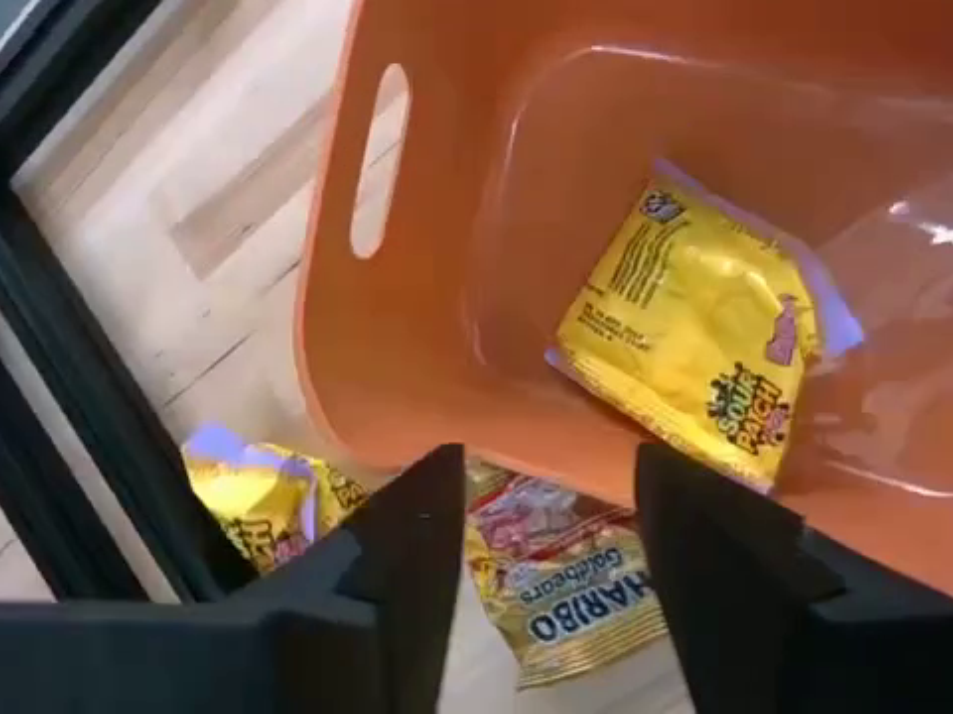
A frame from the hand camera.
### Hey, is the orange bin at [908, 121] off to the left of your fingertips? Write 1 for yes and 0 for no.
0

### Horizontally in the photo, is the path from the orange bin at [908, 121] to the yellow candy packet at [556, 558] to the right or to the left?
Left

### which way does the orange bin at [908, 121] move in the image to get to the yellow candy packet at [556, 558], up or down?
Down

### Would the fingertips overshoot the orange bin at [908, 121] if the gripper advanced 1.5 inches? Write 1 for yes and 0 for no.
0

